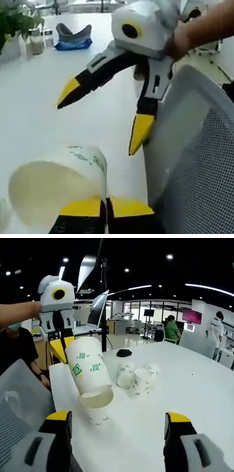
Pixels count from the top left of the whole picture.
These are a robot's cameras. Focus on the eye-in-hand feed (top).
[request] camera distance: the spot at (23, 179) less than the spot at (120, 176)? True or false?
[reply] true
[request] camera distance: the spot at (228, 30) less than the spot at (166, 83)? True or false?
[reply] false
[request] camera distance: the spot at (115, 16) less than the spot at (200, 201)? True or false?
[reply] true
[request] Guess how far the spot at (44, 6) is from the lens.
[reply] about 1746 mm
[request] The spot at (115, 16) from the spot at (23, 179), distance?
[reply] about 205 mm
